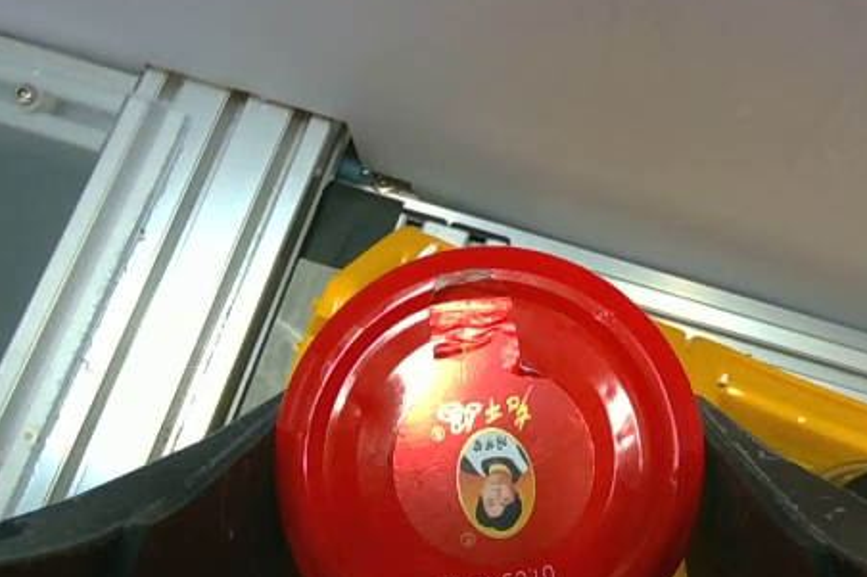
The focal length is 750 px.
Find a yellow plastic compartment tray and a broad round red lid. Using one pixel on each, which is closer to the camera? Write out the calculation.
Yellow plastic compartment tray: pixel (829, 432), depth ≈ 27.0 cm
Broad round red lid: pixel (492, 441), depth ≈ 11.0 cm
Comparison: 11.0 < 27.0
Closer: broad round red lid
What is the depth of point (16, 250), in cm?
31.1
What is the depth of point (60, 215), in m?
0.316
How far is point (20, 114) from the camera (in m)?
0.325
